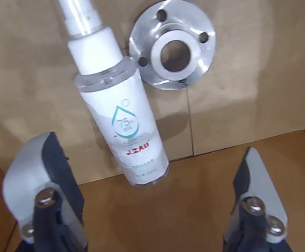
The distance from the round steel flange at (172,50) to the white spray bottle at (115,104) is 5 cm.
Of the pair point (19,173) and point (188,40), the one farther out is point (188,40).
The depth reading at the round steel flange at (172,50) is 13 cm.
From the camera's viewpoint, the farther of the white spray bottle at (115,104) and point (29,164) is the white spray bottle at (115,104).
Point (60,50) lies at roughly 14 cm from the camera.
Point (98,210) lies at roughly 18 cm from the camera.
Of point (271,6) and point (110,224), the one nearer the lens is point (271,6).
